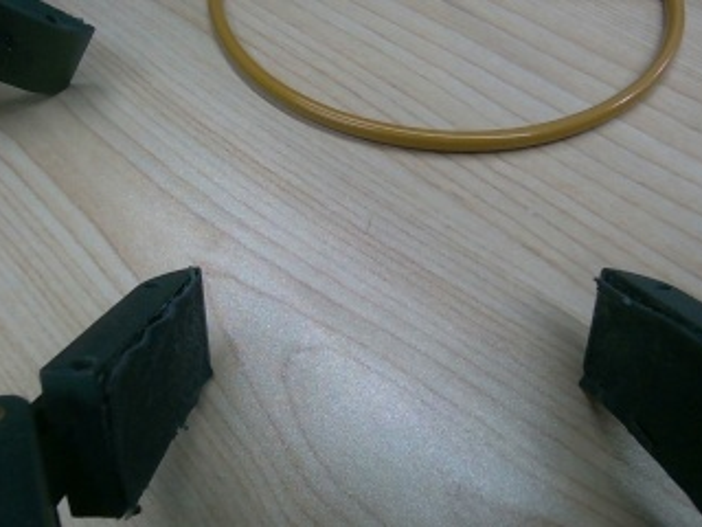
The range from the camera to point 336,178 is thirteen centimetres.
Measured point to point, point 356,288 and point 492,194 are five centimetres apart.
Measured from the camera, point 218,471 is ten centimetres away.
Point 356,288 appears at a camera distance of twelve centimetres.
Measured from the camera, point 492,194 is thirteen centimetres away.
